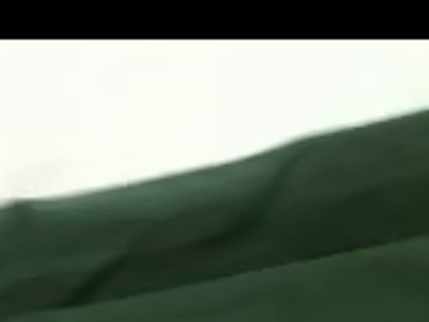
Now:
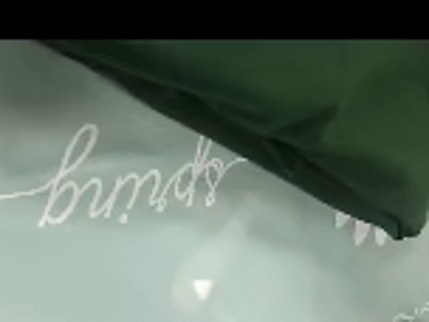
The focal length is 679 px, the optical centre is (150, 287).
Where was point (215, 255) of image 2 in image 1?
out of view
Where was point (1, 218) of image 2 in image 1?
out of view
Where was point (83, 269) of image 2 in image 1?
out of view
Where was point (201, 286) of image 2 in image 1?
out of view
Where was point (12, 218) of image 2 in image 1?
out of view
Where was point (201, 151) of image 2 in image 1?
out of view
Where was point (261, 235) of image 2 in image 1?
out of view
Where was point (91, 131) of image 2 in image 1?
out of view
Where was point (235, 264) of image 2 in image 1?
out of view
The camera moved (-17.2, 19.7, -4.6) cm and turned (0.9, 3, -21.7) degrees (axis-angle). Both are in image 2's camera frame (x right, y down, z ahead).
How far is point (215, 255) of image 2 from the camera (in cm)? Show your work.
Same point in image 1: out of view, so can't triangulate
Estimated depth ≈ 32.1 cm
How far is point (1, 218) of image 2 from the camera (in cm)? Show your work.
Same point in image 1: out of view, so can't triangulate
Estimated depth ≈ 25.2 cm
